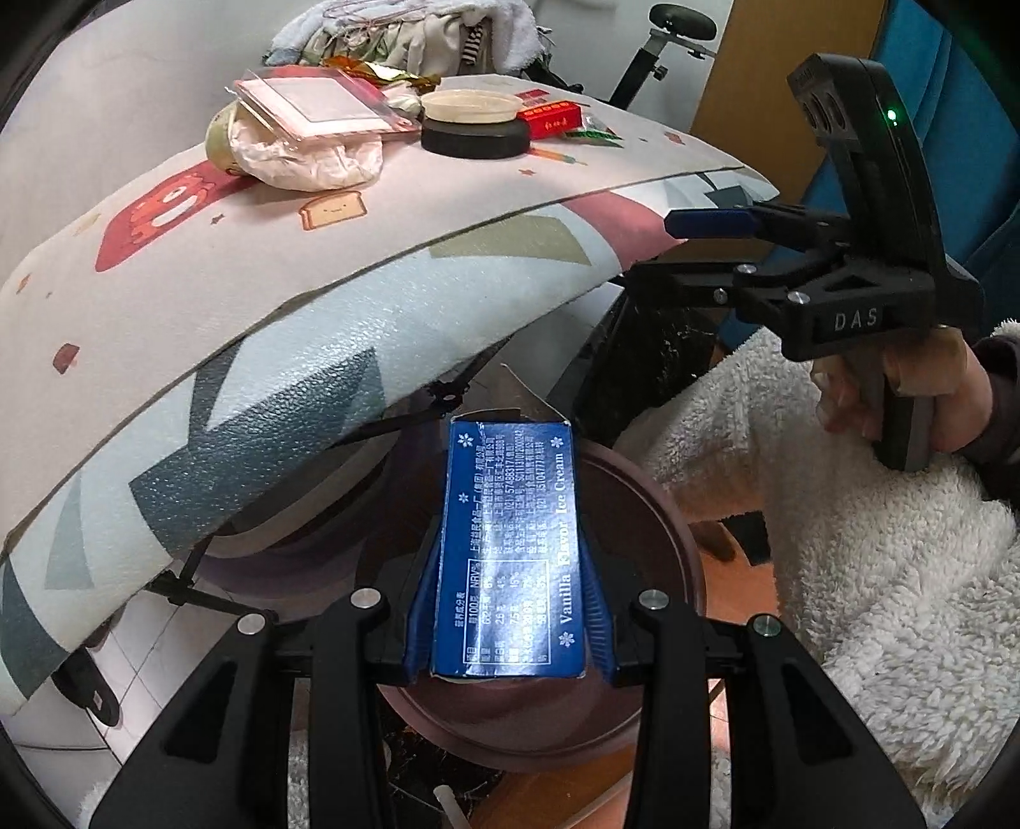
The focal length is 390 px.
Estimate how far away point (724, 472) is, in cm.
34.4
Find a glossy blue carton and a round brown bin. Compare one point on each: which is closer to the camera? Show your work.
Glossy blue carton: at (511, 597), depth ~ 9.5 cm
Round brown bin: at (497, 724), depth ~ 21.8 cm
Comparison: 9.5 < 21.8
Answer: glossy blue carton
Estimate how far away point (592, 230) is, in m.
0.216
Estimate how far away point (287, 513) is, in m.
0.378
